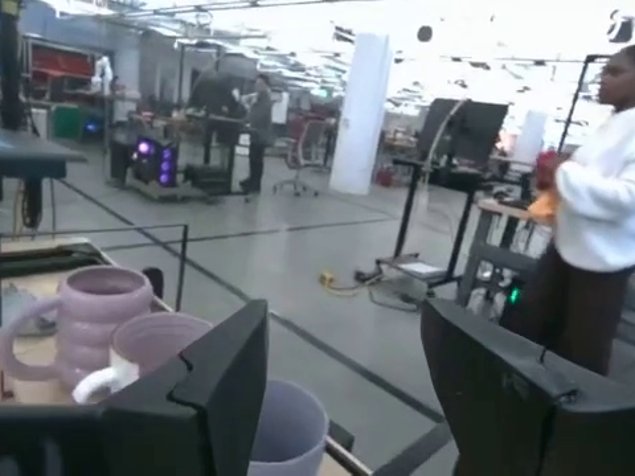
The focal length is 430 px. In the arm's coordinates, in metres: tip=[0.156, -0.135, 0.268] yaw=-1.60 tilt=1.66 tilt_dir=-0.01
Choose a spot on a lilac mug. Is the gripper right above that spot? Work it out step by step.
Lilac mug: at (105, 296)
Spot straight below the gripper: below the picture
Error right in the picture ~ -0.167 m
Error up in the picture ~ 0.258 m
Picture right, in the arm's axes = (cos(yaw), sin(yaw)) = (cos(-1.60), sin(-1.60)) = (-0.029, -1.000)
Picture up, in the arm's axes = (-sin(yaw), cos(yaw)) = (1.000, -0.029)
Move = error right * picture right + error up * picture up = -0.167 * (-0.029, -1.000) + 0.258 * (1.000, -0.029) = (0.263, 0.160) m
New position = tip + move = (0.156, -0.135) + (0.263, 0.160) = (0.419, 0.025) m
Length of the move = sqrt(0.263**2 + 0.160**2) = 0.308 m
Lined up (within 0.02 m)? 0.308 >= 0.02, so no
